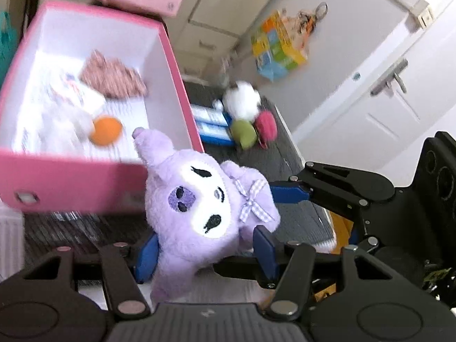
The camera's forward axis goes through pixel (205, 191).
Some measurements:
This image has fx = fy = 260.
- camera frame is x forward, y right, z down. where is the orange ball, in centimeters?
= 30.9, -12.2, -5.4
